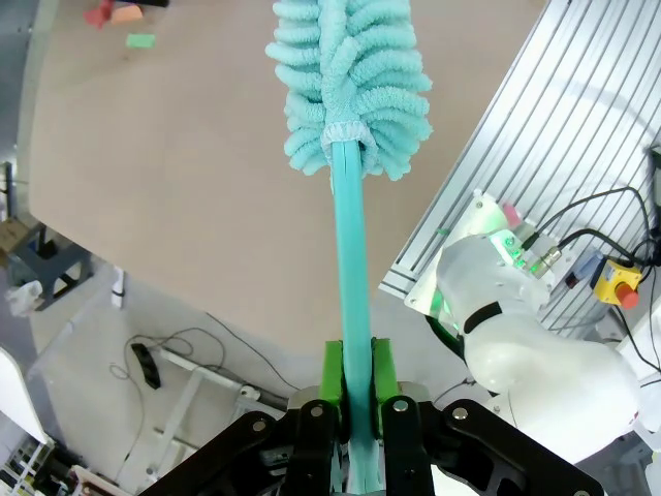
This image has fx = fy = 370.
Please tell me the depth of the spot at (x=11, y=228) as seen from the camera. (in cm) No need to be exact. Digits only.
156

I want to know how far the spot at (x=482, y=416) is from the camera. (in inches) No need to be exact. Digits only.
4

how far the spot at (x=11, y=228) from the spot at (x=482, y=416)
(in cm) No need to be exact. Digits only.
240

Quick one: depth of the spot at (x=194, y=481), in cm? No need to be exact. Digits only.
8

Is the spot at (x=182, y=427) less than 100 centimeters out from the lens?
no

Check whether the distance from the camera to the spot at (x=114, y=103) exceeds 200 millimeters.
yes

